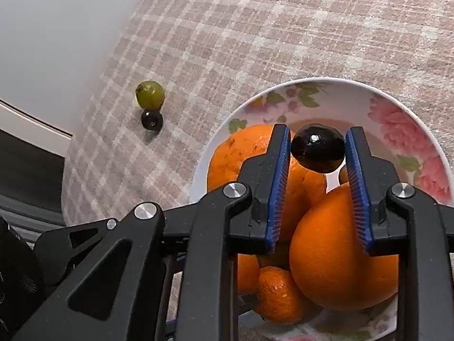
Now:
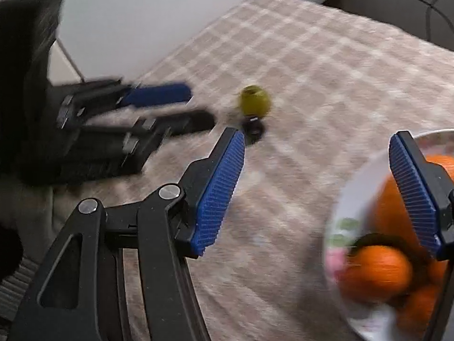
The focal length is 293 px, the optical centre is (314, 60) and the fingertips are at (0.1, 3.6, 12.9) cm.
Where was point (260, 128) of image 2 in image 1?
[157, 119]
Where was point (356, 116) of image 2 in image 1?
[225, 81]
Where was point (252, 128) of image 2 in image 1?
[149, 121]
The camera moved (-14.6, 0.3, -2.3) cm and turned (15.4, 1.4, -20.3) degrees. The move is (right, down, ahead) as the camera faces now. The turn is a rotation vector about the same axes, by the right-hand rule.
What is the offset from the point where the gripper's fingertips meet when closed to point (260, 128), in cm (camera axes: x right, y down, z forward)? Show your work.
Same point in image 1: (157, 119)
Lens distortion: too large to triangulate
Depth ≈ 27.0 cm
Right of the camera ≈ -5.1 cm
Down from the camera ≈ 6.5 cm
From the fingertips = (right, down, depth) - fingertips = (-5.1, 6.5, 27.0) - (0.1, 3.6, 12.9) = (-5.2, 2.9, 14.1) cm
Between the fingers? no
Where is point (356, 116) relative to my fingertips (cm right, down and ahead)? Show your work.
Same point in image 1: (225, 81)
Lens distortion: small
With the camera's turn undone = (225, 81) rotated by (-15.4, -1.4, 20.3) degrees = (197, 126)
Shift in x = 197 - 356 = -159 px
Pixels from centre = 197 - 314 = -117 px
Depth = (focal length · move right - pixels from centre · move ahead) / shift = (293 · (-14.6) - (-117) · (-2.3)) / (-159) = (-4277.8 - 269.1) / (-159) = -4546.9 / (-159) = 28.6 cm
Right of the camera ≈ 4.2 cm
Down from the camera ≈ 5.6 cm
From the fingertips = (right, down, depth) - fingertips = (4.2, 5.6, 28.6) - (0.1, 3.6, 12.9) = (4.1, 2.0, 15.7) cm
Between the fingers? no
